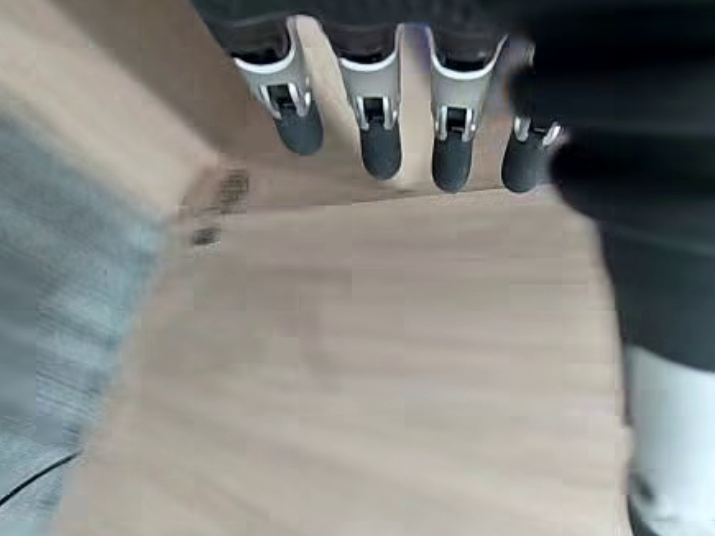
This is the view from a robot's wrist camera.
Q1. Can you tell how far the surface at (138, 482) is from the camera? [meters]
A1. 0.558

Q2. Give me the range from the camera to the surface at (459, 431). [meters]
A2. 0.347

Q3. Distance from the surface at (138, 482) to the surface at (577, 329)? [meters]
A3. 0.478

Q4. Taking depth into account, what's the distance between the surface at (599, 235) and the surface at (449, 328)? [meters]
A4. 0.329

